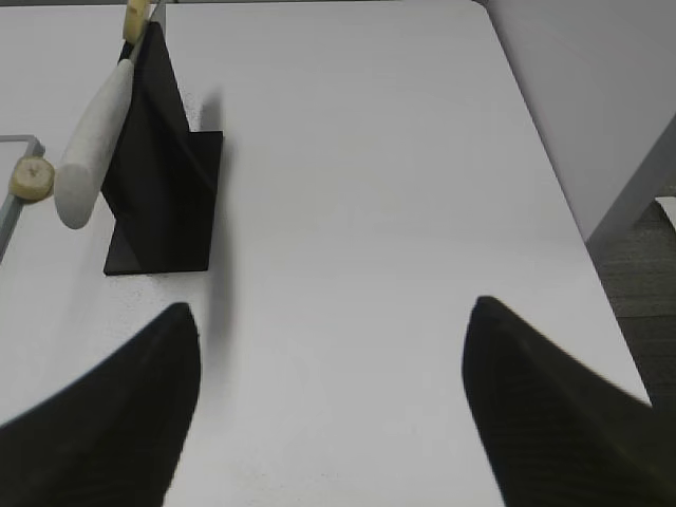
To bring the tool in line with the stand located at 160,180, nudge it left.
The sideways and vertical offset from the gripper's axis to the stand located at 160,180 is 12.4 cm left and 4.9 cm down.
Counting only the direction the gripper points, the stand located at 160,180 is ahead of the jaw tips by 26.8 cm.
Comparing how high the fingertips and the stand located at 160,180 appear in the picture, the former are lower.
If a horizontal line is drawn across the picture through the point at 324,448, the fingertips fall above it.
